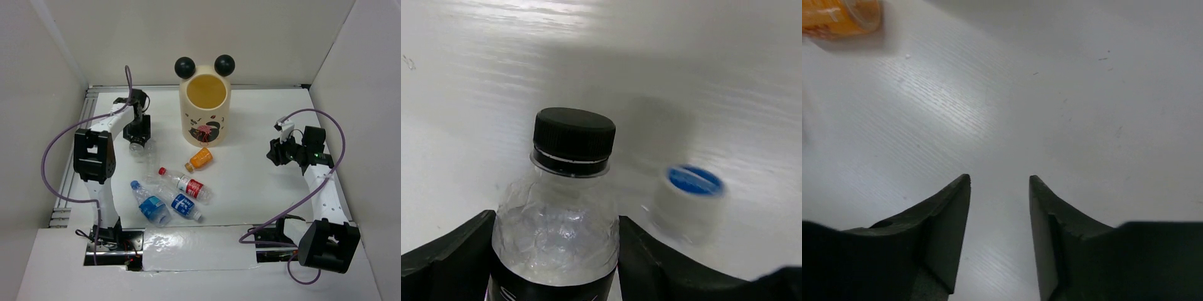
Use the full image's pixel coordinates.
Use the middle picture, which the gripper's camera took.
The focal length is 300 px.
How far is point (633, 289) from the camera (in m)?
0.11
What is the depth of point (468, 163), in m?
0.19
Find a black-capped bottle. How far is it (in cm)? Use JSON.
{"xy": [556, 251], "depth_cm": 11.5}
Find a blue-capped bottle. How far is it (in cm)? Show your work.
Pixel: (689, 199)
Endpoints: (655, 191), (720, 216)
Size in the image = sqrt((720 - 655)^2 + (216 - 191)^2) = 70 px
Real size: about 4.5 cm
Depth = focal length * real size / size in the image = 300 * 4.5 / 70 = 19.3 cm
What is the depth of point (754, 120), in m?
0.15
